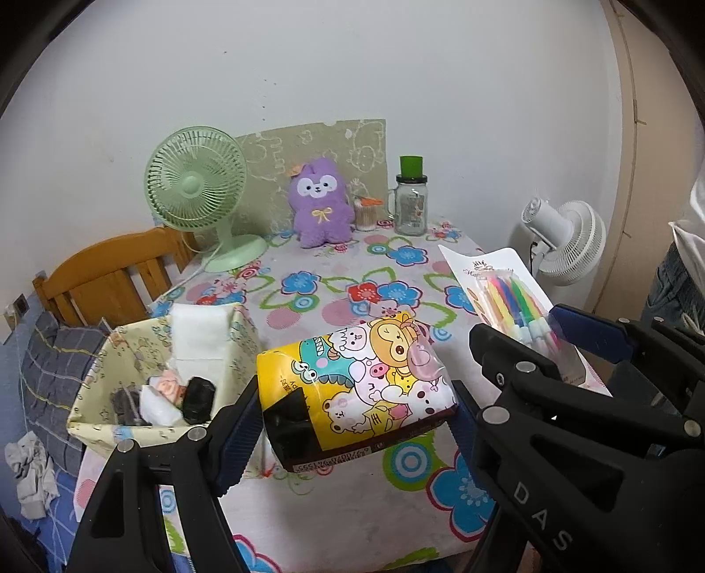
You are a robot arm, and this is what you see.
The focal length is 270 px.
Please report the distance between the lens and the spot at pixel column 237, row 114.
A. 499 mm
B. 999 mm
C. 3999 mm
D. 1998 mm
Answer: A. 499 mm
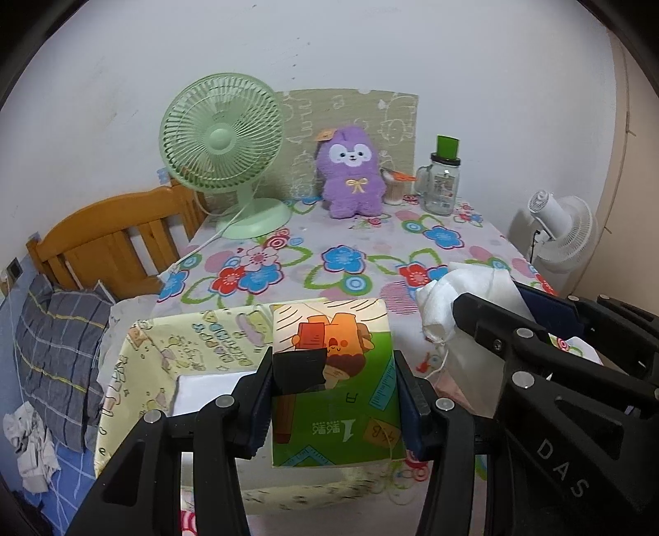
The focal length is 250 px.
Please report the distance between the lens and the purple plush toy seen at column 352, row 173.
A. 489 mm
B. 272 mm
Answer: A. 489 mm
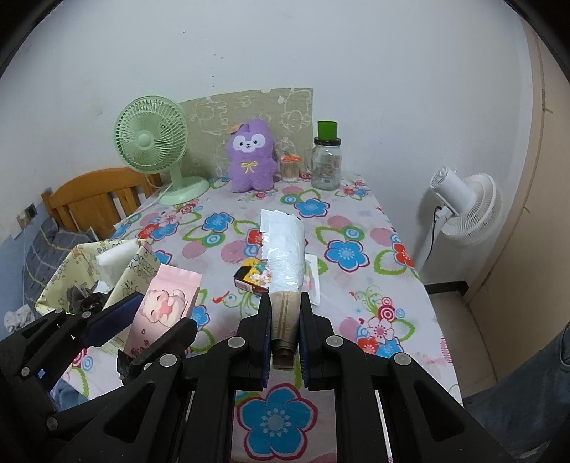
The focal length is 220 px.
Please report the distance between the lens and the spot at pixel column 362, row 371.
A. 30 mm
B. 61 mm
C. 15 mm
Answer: B. 61 mm
